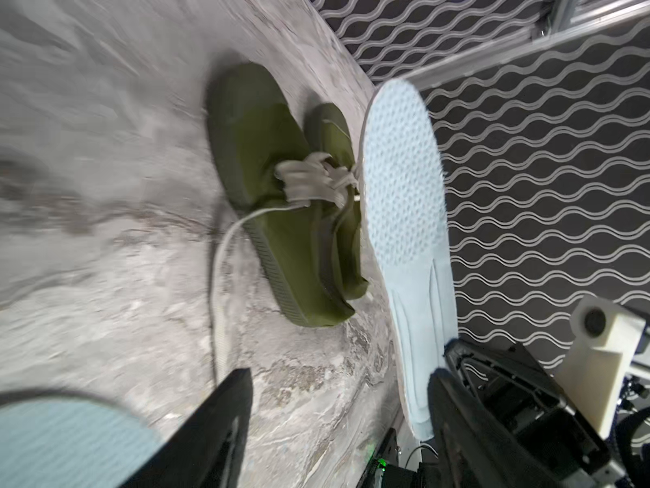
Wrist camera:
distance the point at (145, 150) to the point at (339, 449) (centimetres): 41.2
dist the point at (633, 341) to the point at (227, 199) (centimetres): 33.0
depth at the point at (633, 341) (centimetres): 17.7
